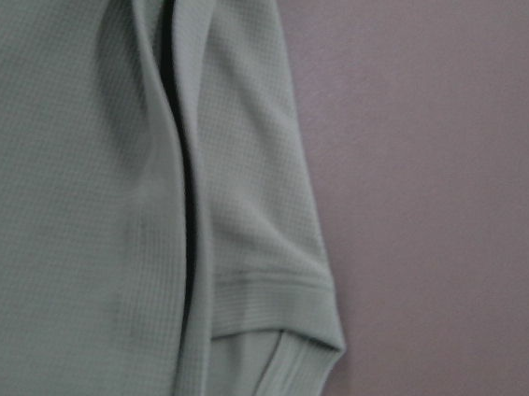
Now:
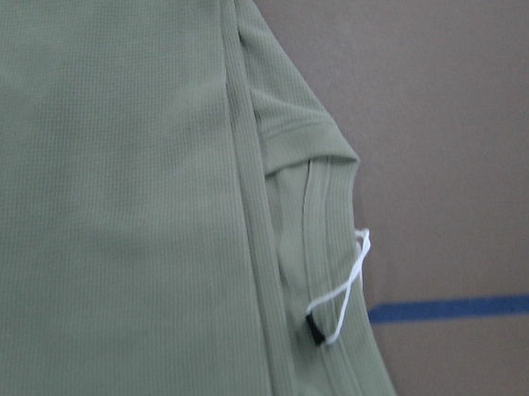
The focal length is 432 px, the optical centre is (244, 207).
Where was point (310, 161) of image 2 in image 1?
[285, 331]
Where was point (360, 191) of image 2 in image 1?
[329, 392]
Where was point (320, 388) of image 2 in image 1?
out of view
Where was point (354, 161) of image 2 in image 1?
[338, 350]
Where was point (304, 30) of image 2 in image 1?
[337, 141]
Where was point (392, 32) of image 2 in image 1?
[435, 185]
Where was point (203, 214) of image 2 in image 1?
[116, 372]
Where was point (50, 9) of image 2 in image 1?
out of view
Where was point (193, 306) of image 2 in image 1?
out of view
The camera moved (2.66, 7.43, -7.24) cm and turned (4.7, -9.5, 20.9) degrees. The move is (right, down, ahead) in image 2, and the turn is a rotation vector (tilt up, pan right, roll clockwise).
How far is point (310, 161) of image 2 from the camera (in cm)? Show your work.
Match in image 1: (285, 331)
Lens distortion: small
With the camera's turn undone = (285, 331) rotated by (-4.7, 9.5, -20.9) degrees = (411, 337)
Disparity in y = 337 - 161 = 176 px
Pixels from centre = 337 - 207 = 130 px
Depth = (focal length * move down - pixels from centre * move ahead) / disparity = (432 * 7.43 - 130 * (-7.24)) / 176 = (3209.76 - (-941.2)) / 176 = 4150.96 / 176 = 23.6 cm
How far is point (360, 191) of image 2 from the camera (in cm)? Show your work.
Match in image 1: (329, 392)
Lens distortion: small
With the camera's turn undone = (329, 392) rotated by (-4.7, 9.5, -20.9) degrees = (485, 387)
Disparity in y = 387 - 191 = 196 px
Pixels from centre = 387 - 207 = 180 px
Depth = (focal length * move down - pixels from centre * move ahead) / disparity = (432 * 7.43 - 180 * (-7.24)) / 196 = (3209.76 - (-1303.2)) / 196 = 4512.96 / 196 = 23.0 cm
